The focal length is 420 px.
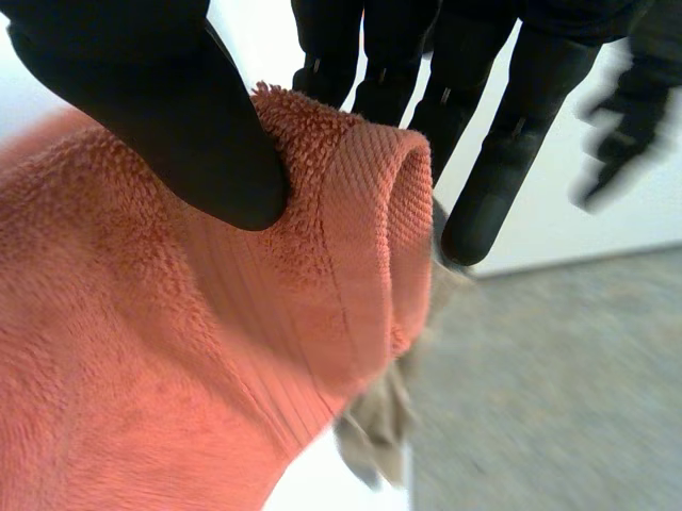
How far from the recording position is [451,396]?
2.289 feet

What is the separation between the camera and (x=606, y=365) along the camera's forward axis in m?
0.641

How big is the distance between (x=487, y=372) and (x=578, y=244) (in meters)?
0.286

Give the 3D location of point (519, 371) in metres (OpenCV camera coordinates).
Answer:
(0.299, 0.195, 0.685)

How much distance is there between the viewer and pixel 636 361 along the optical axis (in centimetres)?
62.9

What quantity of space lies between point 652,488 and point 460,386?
0.884 feet

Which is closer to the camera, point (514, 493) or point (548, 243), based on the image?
point (514, 493)

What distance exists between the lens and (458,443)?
0.640 metres

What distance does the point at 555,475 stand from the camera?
56.6cm

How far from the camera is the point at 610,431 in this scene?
22.77 inches

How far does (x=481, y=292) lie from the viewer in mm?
825

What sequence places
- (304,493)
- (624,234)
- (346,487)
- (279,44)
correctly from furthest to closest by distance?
1. (624,234)
2. (279,44)
3. (346,487)
4. (304,493)

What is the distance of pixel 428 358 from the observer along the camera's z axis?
2.507ft

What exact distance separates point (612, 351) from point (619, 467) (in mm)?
176

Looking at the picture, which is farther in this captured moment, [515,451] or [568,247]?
[568,247]

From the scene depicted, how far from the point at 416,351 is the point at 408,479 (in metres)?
0.323

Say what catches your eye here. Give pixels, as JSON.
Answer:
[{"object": "orange towel", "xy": [129, 352]}]

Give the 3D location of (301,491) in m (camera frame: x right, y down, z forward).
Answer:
(-0.026, 0.172, 0.300)
